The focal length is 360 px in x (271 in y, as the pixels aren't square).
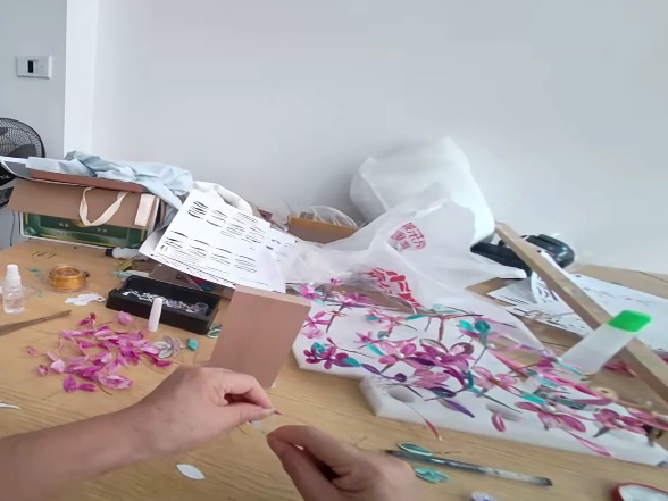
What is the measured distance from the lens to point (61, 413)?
0.276 metres

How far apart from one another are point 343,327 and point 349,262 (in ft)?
0.627

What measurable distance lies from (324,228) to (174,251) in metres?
0.397

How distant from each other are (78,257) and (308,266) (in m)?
0.437

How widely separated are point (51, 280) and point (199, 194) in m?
0.423

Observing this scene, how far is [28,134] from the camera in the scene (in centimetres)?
80.4

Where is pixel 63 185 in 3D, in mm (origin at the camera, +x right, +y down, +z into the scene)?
(-480, -178, 569)

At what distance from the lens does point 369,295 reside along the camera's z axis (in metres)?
0.831

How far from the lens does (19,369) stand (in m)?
0.294

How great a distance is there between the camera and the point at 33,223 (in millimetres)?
616

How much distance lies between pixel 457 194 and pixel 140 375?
3.211ft

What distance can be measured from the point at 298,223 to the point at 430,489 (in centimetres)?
64.3

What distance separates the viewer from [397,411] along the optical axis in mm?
478

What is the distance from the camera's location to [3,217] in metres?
0.955

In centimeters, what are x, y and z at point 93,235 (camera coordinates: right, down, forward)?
(-46.4, -4.6, 65.3)

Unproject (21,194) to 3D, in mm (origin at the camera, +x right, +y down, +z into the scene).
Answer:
(-598, -166, 569)

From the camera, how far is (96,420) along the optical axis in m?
0.198

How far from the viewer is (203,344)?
473 millimetres
